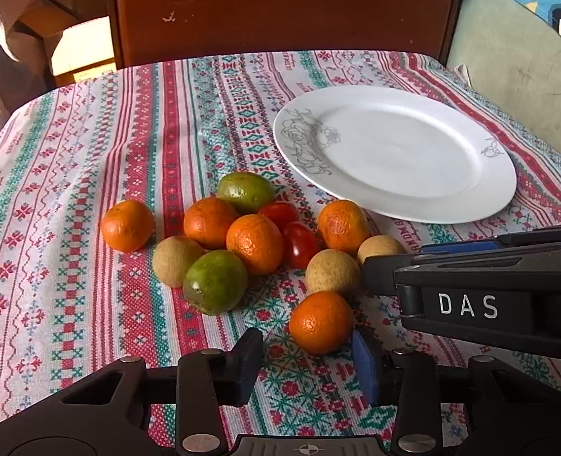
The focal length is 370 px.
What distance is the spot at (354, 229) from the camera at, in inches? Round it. 8
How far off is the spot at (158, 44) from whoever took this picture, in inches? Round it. 15
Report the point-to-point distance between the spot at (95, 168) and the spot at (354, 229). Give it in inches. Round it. 8
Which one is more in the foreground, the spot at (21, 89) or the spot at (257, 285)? spot at (257, 285)
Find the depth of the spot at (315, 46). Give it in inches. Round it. 17
